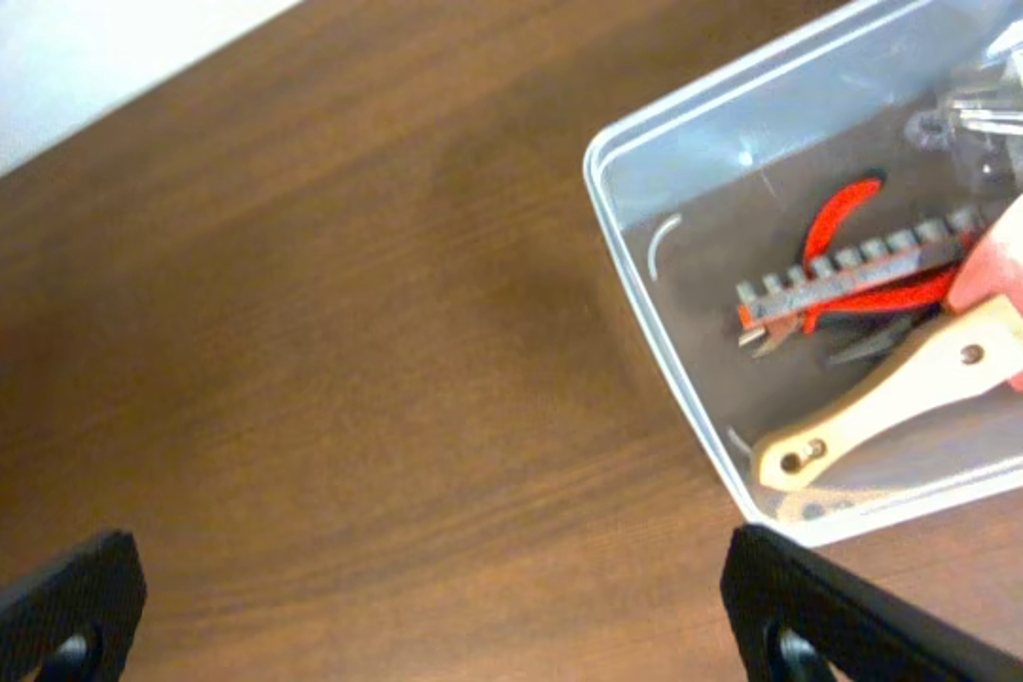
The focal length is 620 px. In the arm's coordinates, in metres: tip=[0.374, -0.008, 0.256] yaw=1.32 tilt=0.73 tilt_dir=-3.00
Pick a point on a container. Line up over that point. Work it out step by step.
Container: at (715, 169)
Going straight down, the gripper lands at: (589, 497)
Gap right in the image ~ 0.076 m
Gap up in the image ~ 0.172 m
Image right, in the arm's axes = (cos(yaw), sin(yaw)) = (cos(1.32), sin(1.32)) = (0.248, 0.969)
Image up, in the arm's axes = (-sin(yaw), cos(yaw)) = (-0.969, 0.248)
Move = gap right * image right + gap up * image up = 0.076 * (0.248, 0.969) + 0.172 * (-0.969, 0.248) = (-0.148, 0.116) m
New position = tip + move = (0.374, -0.008) + (-0.148, 0.116) = (0.226, 0.108) m
Distance to move = sqrt((-0.148)**2 + 0.116**2) = 0.188 m
Lined up before moving (within 0.02 m)? 0.188 >= 0.02, so no
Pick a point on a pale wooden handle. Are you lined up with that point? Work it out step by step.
Pale wooden handle: at (976, 347)
Going straight down, the gripper lands at: (589, 497)
Gap right in the image ~ 0.175 m
Gap up in the image ~ 0.069 m
Image right, in the arm's axes = (cos(yaw), sin(yaw)) = (cos(1.32), sin(1.32)) = (0.248, 0.969)
Image up, in the arm's axes = (-sin(yaw), cos(yaw)) = (-0.969, 0.248)
Move = gap right * image right + gap up * image up = 0.175 * (0.248, 0.969) + 0.069 * (-0.969, 0.248) = (-0.023, 0.187) m
New position = tip + move = (0.374, -0.008) + (-0.023, 0.187) = (0.351, 0.179) m
Distance to move = sqrt((-0.023)**2 + 0.187**2) = 0.188 m
Lined up (within 0.02 m)? 0.188 >= 0.02, so no
